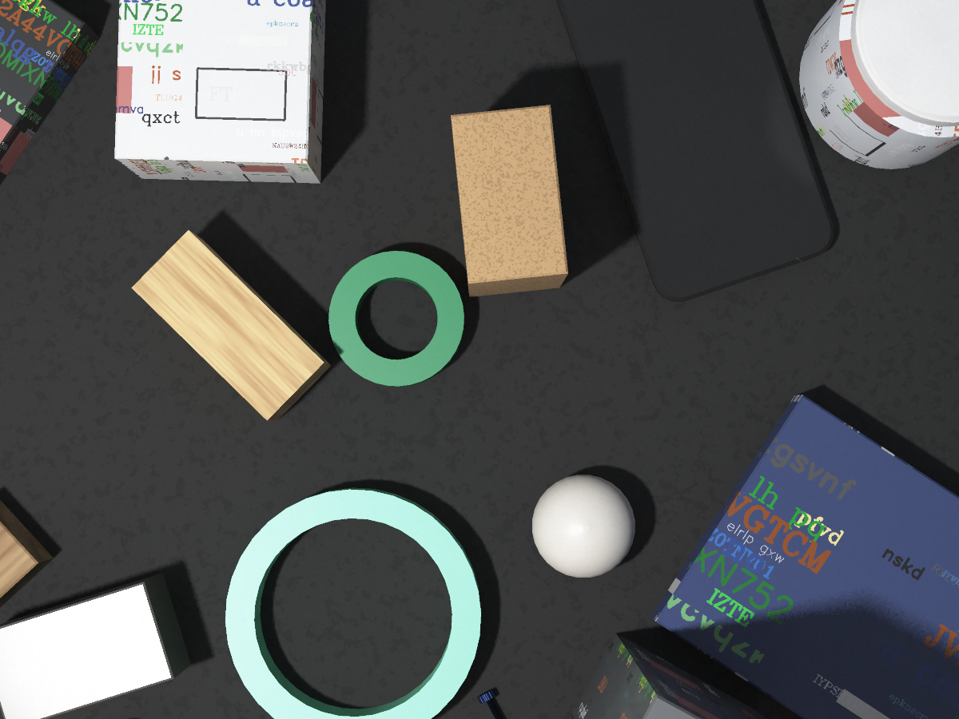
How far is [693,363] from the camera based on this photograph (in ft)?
2.96

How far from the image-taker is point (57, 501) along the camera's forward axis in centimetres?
90.1

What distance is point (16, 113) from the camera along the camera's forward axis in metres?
0.87

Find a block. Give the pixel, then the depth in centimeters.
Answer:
(231, 326), 86.0 centimeters

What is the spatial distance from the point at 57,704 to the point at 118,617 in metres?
0.04

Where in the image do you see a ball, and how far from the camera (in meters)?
(583,526), 0.861 meters

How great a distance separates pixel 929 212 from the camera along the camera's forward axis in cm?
90.4

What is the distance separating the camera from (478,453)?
0.90 meters

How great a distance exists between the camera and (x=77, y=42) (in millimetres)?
878

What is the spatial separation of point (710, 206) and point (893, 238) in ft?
0.24

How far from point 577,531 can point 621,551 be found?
0.068 ft

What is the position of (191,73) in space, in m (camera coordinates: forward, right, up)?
(0.835, -0.105, 0.105)

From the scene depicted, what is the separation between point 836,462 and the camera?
87.7 centimetres

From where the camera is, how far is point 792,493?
0.88m

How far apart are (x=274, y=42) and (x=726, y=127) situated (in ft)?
0.60

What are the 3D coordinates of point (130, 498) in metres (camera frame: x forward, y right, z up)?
(0.901, -0.138, -0.055)
